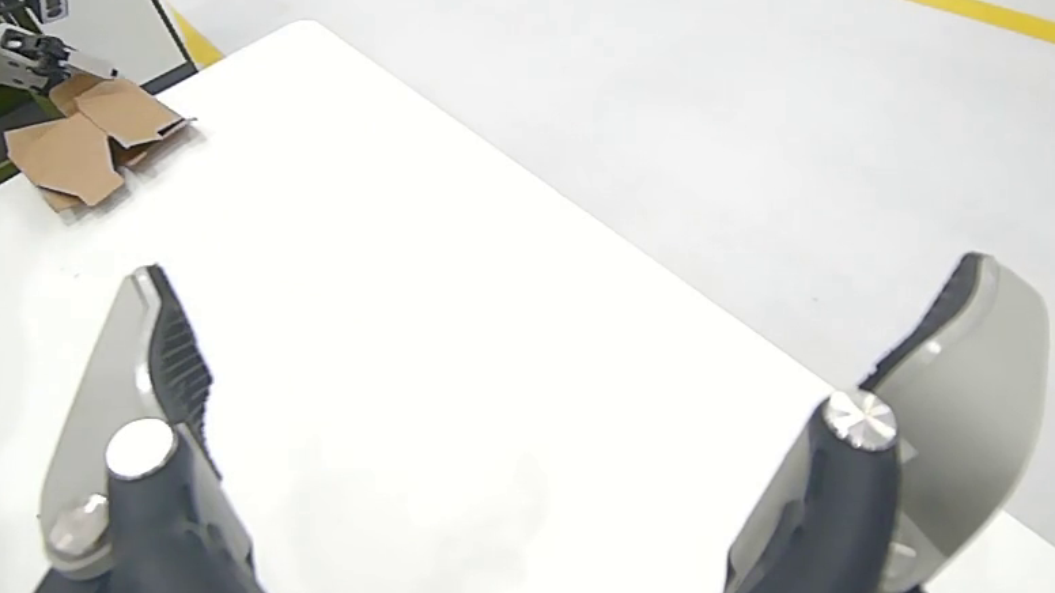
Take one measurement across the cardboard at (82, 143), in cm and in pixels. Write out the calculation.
True size ~ 14.0 cm
Edge pixels: (36, 185), (142, 90)
Size in the image = sqrt((142 - 36)**2 + (185 - 90)**2) = 142 px
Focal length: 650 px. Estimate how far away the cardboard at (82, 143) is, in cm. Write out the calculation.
Distance = focal length * true size / size in the image = 650 * 14.0 / 142 = 64.1 cm
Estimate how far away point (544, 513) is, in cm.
35.2
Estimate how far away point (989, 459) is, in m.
0.076
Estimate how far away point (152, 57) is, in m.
1.642
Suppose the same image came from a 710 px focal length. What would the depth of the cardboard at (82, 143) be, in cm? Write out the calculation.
Distance = focal length * true size / size in the image = 710 * 14.0 / 142 = 70.0 cm
